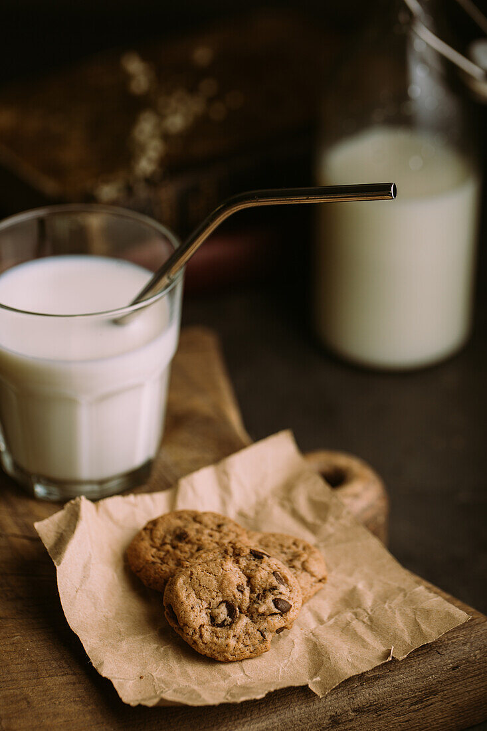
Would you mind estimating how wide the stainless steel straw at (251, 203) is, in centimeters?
0.6 centimeters or so.

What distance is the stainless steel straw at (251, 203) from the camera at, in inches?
21.9 inches, roughly.

